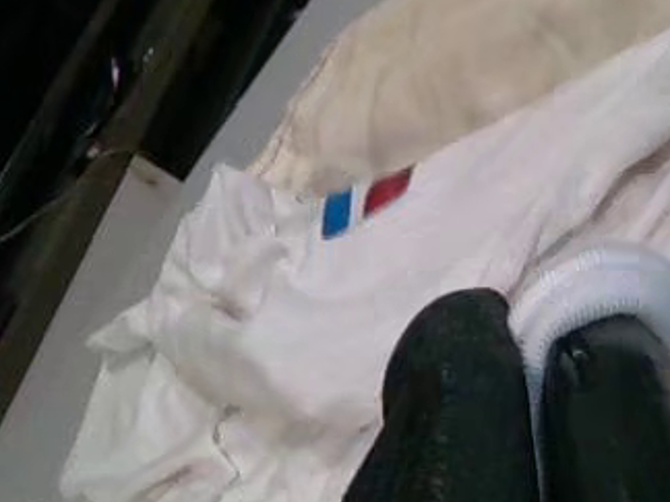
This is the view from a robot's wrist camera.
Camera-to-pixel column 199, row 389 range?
41.7 cm
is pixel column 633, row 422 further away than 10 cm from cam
no
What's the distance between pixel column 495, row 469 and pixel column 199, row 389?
36.4 cm
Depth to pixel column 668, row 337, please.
8.5 cm
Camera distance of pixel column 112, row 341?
55.2 cm
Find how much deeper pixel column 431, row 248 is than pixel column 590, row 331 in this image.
22.6 cm
